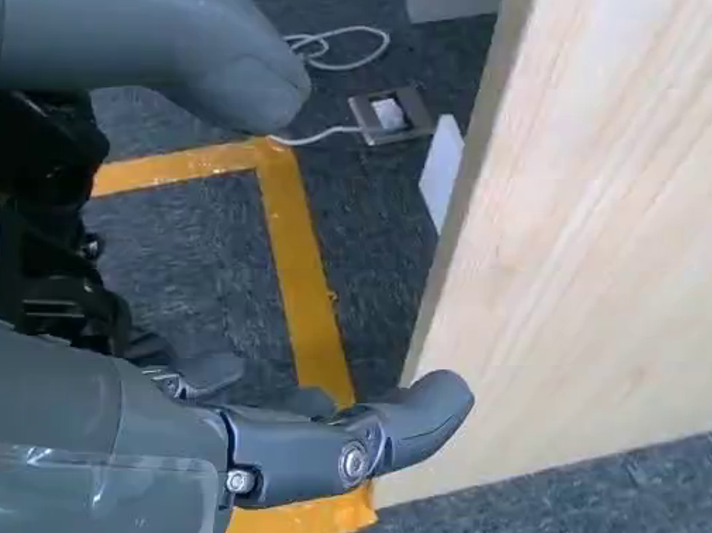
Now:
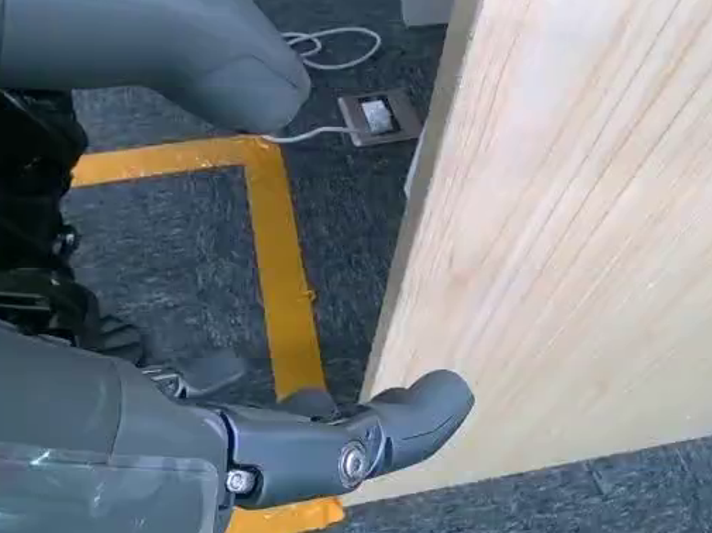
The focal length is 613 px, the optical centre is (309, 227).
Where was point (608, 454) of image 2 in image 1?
[643, 445]
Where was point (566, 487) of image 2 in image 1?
[601, 480]
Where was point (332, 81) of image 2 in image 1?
[337, 81]
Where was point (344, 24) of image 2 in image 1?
[350, 24]
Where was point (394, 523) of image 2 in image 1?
[428, 524]
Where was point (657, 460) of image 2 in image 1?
[693, 450]
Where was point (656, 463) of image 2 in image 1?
[692, 453]
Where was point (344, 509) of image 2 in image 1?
[376, 511]
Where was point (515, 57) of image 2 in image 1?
[576, 29]
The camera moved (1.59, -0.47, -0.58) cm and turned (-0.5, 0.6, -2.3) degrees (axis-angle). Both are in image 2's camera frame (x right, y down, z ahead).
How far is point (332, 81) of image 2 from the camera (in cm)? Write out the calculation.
Match in image 1: (337, 81)
Lens distortion: small
Without the rotation = (337, 81) rotated by (0.5, -0.6, 2.3) degrees = (337, 77)
Parallax in x = 337 - 332 = 5 px, too small to triangulate
Depth: about 101.8 cm
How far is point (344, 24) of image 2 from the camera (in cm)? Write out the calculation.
Match in image 1: (350, 24)
Lens distortion: small
Without the rotation = (350, 24) rotated by (0.5, -0.6, 2.3) degrees = (352, 20)
Parallax in x = 352 - 344 = 8 px, too small to triangulate
Depth: about 110.4 cm
